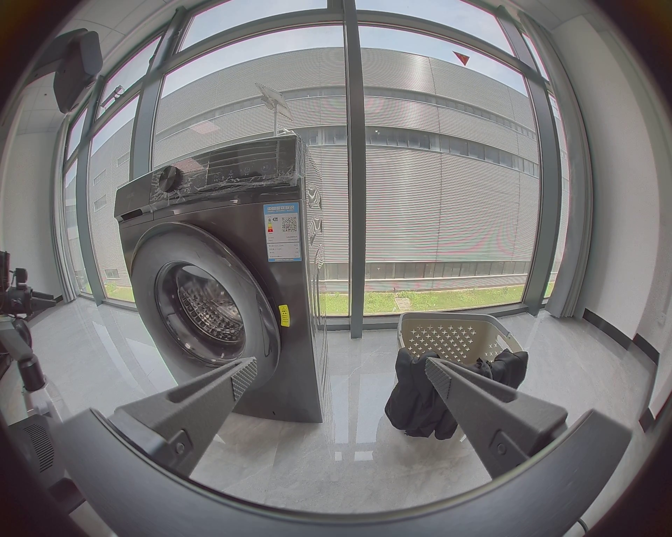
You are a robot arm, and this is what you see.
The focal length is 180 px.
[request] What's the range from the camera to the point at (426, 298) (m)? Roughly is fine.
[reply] 1.10 meters or so.
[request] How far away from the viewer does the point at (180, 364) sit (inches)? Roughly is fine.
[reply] 18 inches, roughly.
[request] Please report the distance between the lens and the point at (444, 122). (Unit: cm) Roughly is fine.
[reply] Its depth is about 76 centimeters.
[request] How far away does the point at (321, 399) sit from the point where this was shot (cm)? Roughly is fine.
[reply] About 49 centimeters from the camera.
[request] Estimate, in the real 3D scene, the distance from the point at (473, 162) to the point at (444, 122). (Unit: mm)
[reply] That's roughly 290 millimeters.
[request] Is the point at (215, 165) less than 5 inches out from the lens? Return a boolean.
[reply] False
